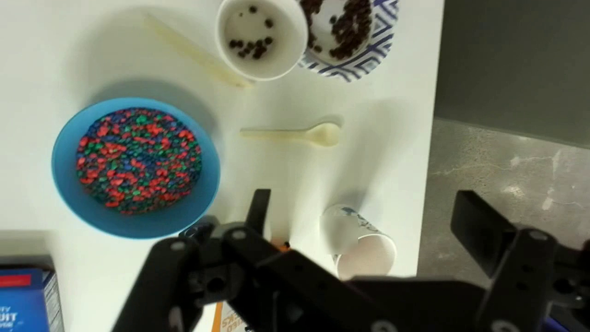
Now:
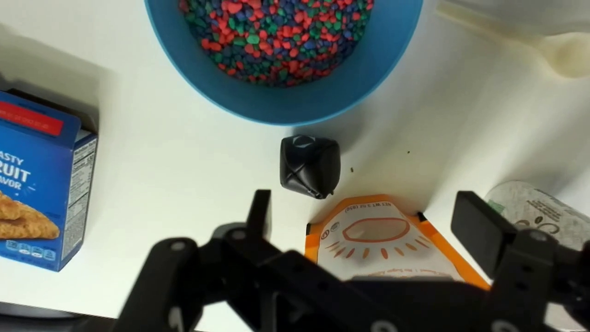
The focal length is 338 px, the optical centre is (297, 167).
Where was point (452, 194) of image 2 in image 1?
[300, 225]
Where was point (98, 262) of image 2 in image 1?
out of view
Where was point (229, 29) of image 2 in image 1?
[120, 192]
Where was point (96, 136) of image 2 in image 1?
[54, 272]
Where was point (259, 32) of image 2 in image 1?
[138, 187]
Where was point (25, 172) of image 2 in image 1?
[13, 314]
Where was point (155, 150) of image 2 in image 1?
[98, 266]
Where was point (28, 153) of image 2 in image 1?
[12, 302]
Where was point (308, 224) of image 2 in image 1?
hidden
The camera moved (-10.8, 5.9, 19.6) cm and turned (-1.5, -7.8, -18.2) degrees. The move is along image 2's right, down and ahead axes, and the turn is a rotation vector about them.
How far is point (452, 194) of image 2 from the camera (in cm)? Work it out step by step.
In image 1: (300, 225)
Lens distortion: small
Without the rotation = (300, 225) rotated by (1.5, 7.8, 18.2) degrees = (328, 222)
Disparity in x = 328 − 452 = -124 px
Pixels from centre = 328 − 297 = 31 px
Depth = (focal length × move right − pixels from centre × move ahead) / disparity = (338 × (-10.8) − 31 × 19.6) / (-124) = (-3650.4 − 607.6) / (-124) = -4258 / (-124) = 34.3 cm
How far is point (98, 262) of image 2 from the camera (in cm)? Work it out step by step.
In image 1: out of view, so can't triangulate
Estimated depth ≈ 39.3 cm
